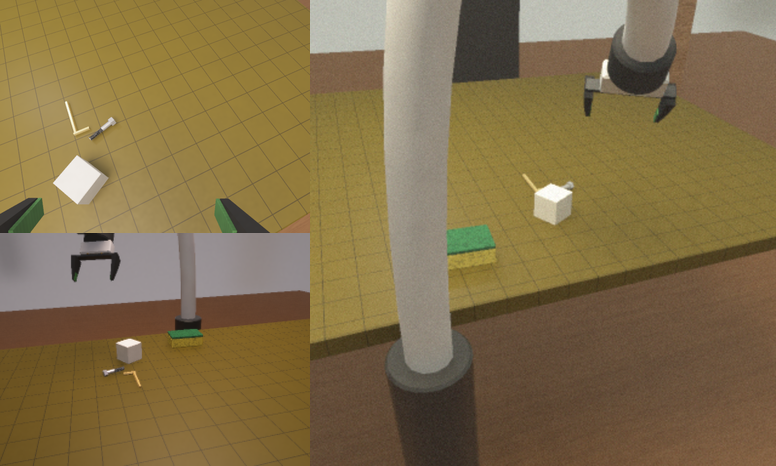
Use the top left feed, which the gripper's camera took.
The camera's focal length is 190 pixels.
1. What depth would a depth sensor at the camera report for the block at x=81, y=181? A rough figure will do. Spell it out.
two hundred thirty millimetres
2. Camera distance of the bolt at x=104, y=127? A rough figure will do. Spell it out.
two hundred ninety-five millimetres
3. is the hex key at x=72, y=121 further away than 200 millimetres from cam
yes
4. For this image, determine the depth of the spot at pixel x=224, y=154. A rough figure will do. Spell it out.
two hundred eighty-four millimetres
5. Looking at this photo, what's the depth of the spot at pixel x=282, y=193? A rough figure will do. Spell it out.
two hundred sixty millimetres
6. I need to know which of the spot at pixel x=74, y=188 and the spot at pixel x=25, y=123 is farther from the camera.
the spot at pixel x=25, y=123
